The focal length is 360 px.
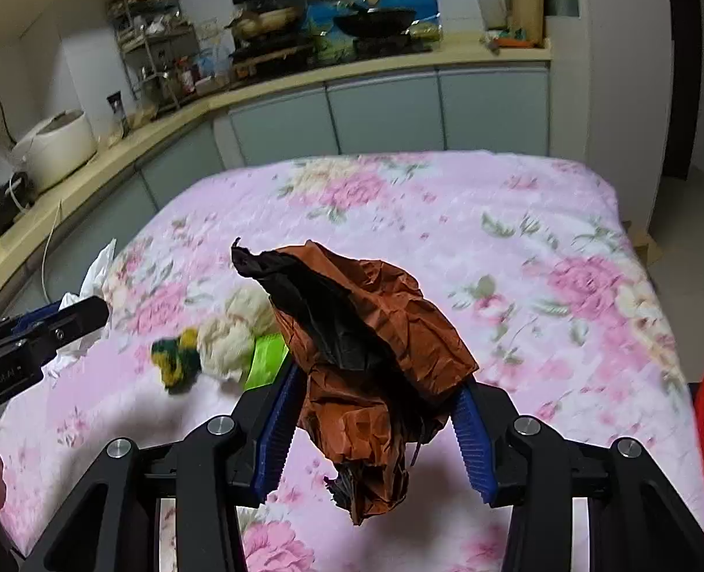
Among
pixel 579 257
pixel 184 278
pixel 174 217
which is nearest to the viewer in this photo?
pixel 579 257

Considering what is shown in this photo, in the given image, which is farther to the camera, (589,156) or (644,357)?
(589,156)

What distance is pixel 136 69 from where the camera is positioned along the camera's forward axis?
1094 mm

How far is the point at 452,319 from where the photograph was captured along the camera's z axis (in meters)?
0.256

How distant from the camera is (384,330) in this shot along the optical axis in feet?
0.291

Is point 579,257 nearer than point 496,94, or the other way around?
point 579,257

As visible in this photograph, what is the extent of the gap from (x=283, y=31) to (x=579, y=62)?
1.036 meters

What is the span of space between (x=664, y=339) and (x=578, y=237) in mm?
135

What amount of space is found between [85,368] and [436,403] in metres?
0.372

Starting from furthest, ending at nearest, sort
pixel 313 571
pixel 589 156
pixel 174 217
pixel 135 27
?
pixel 135 27
pixel 589 156
pixel 174 217
pixel 313 571

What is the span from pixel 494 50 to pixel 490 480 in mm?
1197

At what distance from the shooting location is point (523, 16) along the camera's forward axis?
0.853 m

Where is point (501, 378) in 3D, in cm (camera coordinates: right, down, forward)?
(9.5, 6.0, 20.9)

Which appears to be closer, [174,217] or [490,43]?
[174,217]

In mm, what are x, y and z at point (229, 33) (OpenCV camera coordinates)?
(-601, -1177, 1304)

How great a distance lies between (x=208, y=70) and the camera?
1322mm

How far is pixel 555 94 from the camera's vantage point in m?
0.886

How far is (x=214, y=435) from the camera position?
7.2 centimetres

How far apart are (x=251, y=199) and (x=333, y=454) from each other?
0.442 m

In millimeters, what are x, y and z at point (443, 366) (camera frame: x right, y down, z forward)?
(25, 22, 93)

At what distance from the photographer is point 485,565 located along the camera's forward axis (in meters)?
0.126

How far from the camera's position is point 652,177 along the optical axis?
785 mm

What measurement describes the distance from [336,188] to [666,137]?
1.041m
